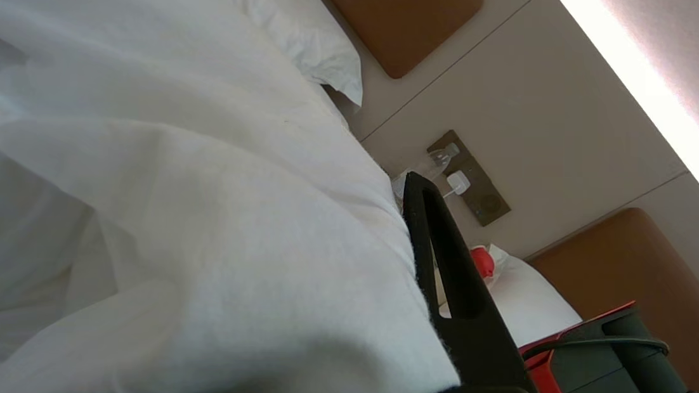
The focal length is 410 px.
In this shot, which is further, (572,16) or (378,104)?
(378,104)

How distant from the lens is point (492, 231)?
1.11m

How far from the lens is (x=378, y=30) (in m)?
1.13

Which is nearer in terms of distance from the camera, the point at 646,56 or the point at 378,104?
the point at 646,56

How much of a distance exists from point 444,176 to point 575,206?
0.33m

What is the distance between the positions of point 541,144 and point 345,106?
548 millimetres

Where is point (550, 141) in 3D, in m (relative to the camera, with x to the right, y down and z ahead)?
(0.490, -0.135, 0.994)

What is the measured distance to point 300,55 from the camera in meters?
0.96

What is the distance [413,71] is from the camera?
1129 mm

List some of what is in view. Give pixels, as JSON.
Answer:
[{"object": "duvet", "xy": [196, 227]}]

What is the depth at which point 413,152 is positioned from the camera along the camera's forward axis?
1.17 m

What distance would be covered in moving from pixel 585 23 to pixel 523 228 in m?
0.50

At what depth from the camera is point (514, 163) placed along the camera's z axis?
1.05m

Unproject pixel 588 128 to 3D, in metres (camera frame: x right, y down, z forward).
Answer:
(0.559, -0.159, 0.950)

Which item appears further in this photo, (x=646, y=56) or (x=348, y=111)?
(x=348, y=111)

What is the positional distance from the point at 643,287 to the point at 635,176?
255 millimetres

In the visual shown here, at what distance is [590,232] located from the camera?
3.218 ft

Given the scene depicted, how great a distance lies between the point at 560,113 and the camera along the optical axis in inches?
38.33
